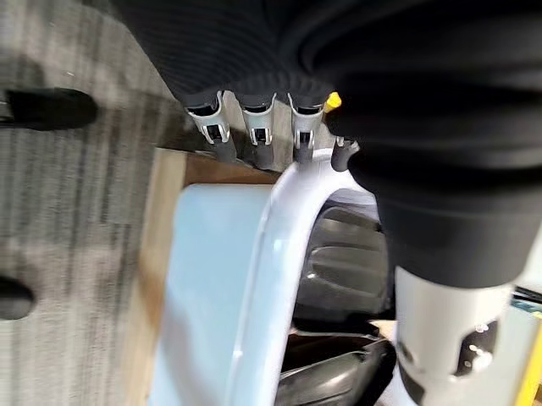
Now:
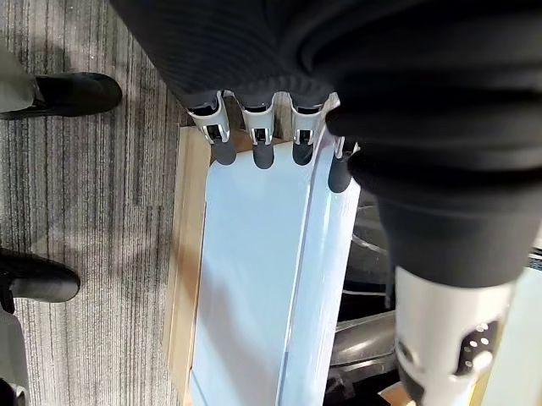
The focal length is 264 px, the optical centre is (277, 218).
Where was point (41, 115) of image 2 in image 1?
[8, 128]
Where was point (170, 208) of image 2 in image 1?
[138, 227]
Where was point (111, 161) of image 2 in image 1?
[79, 176]
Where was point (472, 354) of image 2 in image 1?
on the gripper
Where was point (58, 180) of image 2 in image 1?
[20, 194]
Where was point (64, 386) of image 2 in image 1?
out of view
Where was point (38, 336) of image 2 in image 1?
out of view
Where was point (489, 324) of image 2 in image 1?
on the gripper
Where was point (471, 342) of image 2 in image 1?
on the gripper
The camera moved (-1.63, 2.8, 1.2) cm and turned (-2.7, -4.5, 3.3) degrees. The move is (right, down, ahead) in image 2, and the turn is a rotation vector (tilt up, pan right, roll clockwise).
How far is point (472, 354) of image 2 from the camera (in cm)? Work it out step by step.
Match in image 1: it moves with the camera, so can't triangulate
Depth ≈ 6.2 cm
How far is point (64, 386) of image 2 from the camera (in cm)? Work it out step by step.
Match in image 1: out of view, so can't triangulate
Depth ≈ 53.4 cm
